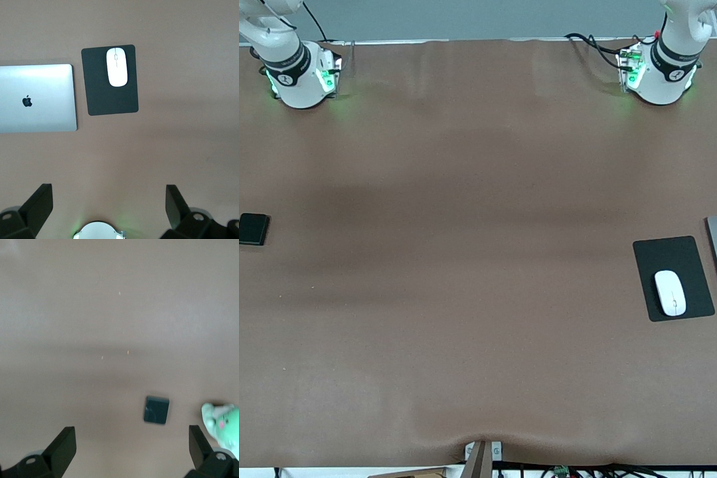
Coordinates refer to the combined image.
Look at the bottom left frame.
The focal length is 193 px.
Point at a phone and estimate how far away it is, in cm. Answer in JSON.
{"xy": [156, 410], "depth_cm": 61.1}
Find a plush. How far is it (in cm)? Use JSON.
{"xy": [232, 431], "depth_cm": 44.5}
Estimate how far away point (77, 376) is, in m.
0.62
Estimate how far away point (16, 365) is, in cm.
62.3
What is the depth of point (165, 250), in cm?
55.3
